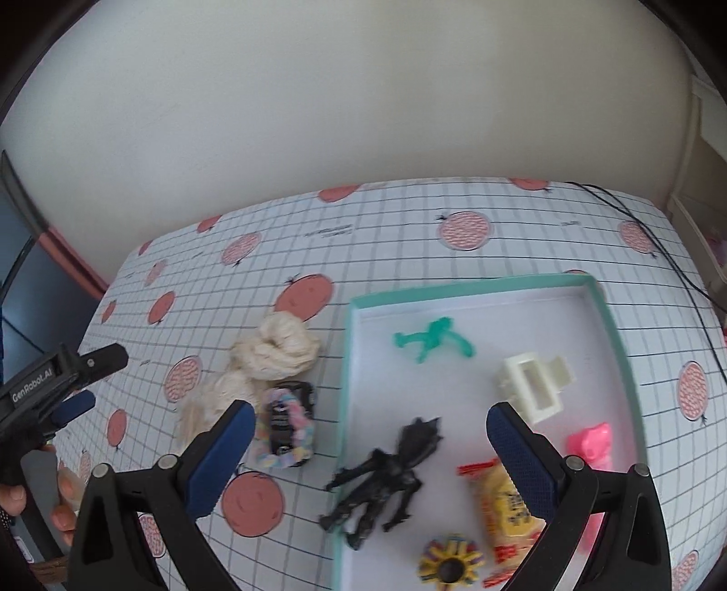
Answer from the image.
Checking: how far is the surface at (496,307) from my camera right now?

22.9 centimetres

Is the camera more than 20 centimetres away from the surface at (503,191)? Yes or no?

Yes

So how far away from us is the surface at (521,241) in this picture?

26.8 centimetres

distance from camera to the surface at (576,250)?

24.4 centimetres

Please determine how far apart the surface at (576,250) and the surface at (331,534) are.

36.6 centimetres

